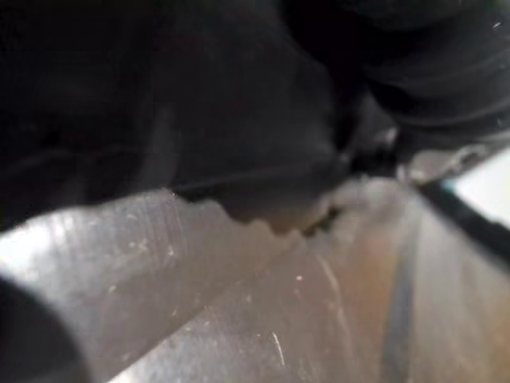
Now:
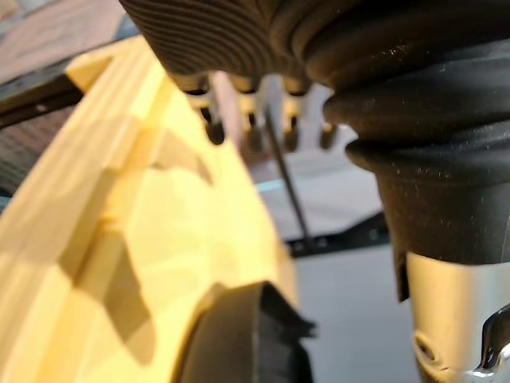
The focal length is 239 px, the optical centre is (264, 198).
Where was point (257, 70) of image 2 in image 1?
moved
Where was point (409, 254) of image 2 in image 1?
on the gripper
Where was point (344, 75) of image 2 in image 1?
on the gripper
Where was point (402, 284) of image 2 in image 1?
on the gripper
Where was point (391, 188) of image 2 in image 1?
on the gripper
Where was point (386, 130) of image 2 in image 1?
on the gripper
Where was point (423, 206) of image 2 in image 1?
on the gripper
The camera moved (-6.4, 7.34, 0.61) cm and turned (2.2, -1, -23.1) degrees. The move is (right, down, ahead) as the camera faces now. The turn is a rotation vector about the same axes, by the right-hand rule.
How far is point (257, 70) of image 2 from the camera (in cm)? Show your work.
Match in image 1: it moved, so can't triangulate
Depth ≈ 8.8 cm
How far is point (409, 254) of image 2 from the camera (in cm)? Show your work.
Match in image 1: it moves with the camera, so can't triangulate
Depth ≈ 5.8 cm
